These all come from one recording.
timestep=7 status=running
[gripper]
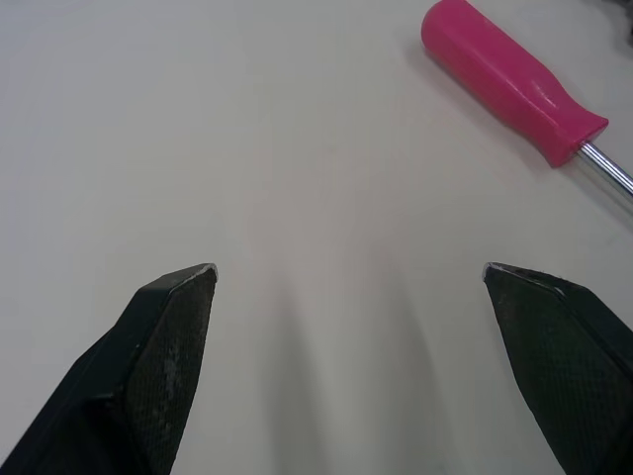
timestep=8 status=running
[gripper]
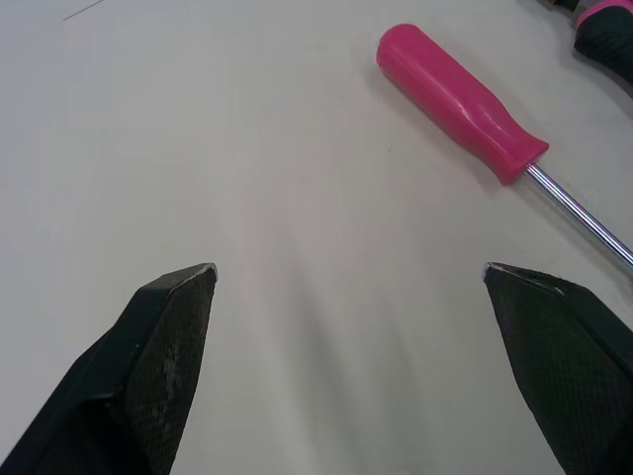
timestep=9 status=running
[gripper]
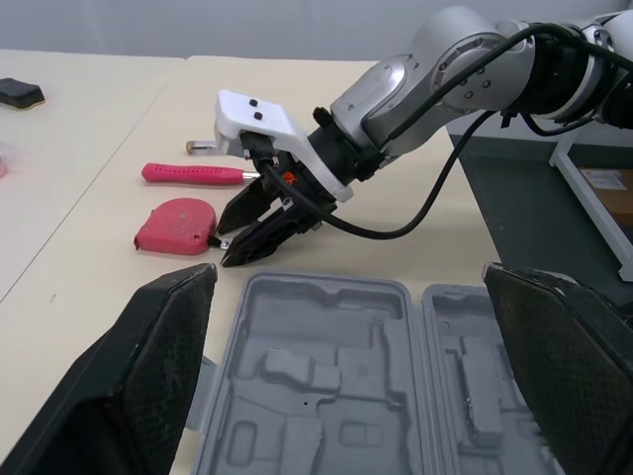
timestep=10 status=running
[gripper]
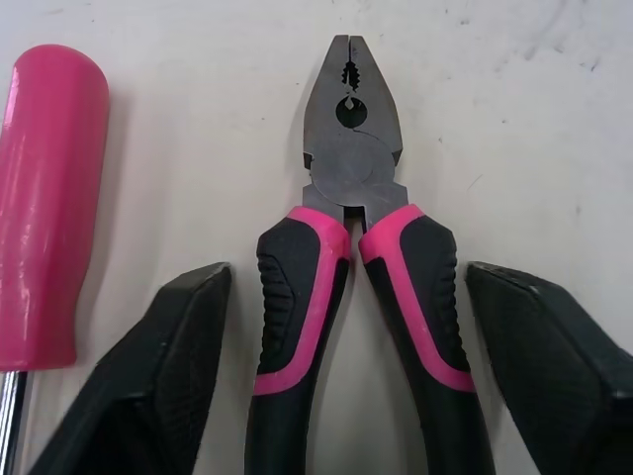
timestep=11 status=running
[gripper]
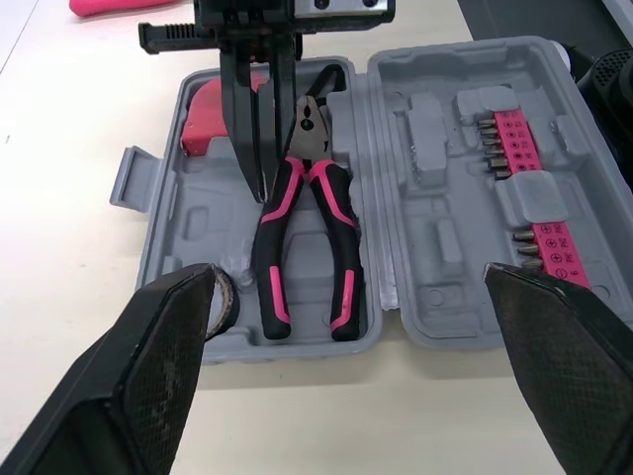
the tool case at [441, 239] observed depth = 196 mm.
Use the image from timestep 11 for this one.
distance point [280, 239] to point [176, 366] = 129 mm.
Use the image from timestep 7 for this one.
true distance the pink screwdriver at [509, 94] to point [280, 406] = 144 mm.
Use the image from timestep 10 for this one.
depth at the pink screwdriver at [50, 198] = 91 mm.
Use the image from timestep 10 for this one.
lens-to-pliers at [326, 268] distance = 84 mm.
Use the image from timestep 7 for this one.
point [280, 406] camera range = 128 mm.
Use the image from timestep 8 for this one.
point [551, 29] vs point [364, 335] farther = Point [551, 29].
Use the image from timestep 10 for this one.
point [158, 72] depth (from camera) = 120 mm.
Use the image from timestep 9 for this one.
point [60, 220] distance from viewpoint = 348 mm.
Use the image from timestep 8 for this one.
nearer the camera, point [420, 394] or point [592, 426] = Point [592, 426].
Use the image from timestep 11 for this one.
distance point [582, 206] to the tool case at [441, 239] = 77 mm.
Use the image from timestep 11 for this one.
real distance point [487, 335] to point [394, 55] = 185 mm.
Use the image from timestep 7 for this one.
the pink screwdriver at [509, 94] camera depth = 152 mm.
